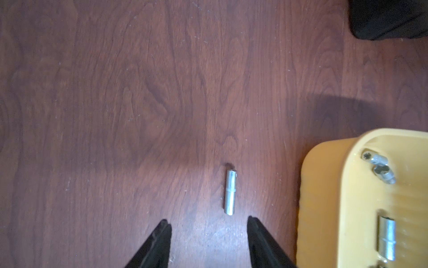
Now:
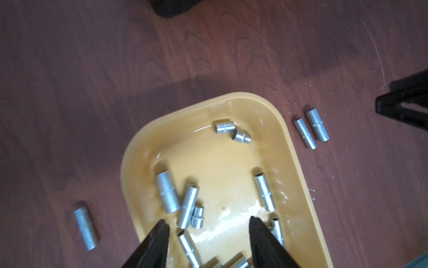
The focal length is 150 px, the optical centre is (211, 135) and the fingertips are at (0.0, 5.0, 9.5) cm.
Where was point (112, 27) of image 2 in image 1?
[311, 23]
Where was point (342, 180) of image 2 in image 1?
out of view
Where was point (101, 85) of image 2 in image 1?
[285, 69]
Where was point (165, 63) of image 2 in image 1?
[341, 75]
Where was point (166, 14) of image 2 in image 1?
[358, 36]
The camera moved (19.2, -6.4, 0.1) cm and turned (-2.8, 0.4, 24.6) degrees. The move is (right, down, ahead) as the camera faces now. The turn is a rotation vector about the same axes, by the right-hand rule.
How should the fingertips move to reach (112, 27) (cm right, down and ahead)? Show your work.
Same point in image 1: (311, 23)
Lens distortion: small
Corrected for the turn = (311, 23) rotated by (2.8, -0.4, -24.6) degrees = (255, -21)
Shift in x = 255 - 112 = 143 px
Pixels from centre = 255 - 211 = 44 px
Depth = (focal length * move right - pixels from centre * move ahead) / shift = (150 * 19.2 - 44 * 0.1) / 143 = (2880 - 4.4) / 143 = 2875.6 / 143 = 20.1 cm
Right of the camera ~ -13.3 cm
Down from the camera ~ -13.6 cm
From the fingertips = (right, down, depth) - fingertips = (-13.3, -13.6, 20.1) - (0.0, 5.0, 9.5) = (-13.3, -18.6, 10.6) cm
Would closing now pinch that exact spot? no
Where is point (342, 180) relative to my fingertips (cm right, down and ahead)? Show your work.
Same point in image 1: out of view, so can't triangulate
Estimated depth ~ 23.4 cm
Right of the camera ~ 20.6 cm
Down from the camera ~ 6.5 cm
From the fingertips = (right, down, depth) - fingertips = (20.6, 6.5, 23.4) - (0.0, 5.0, 9.5) = (20.6, 1.5, 13.9) cm
Would closing now pinch that exact spot? no
